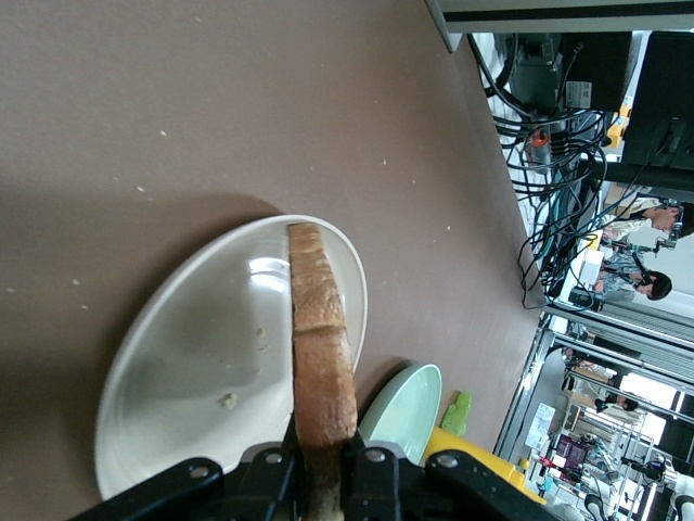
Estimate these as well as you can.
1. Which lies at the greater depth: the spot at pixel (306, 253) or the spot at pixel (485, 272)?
The spot at pixel (485, 272) is the more distant one.
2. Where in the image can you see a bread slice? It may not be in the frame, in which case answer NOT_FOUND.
(321, 358)
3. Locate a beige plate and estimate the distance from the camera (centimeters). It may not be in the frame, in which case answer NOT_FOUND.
(195, 380), 22.7 cm
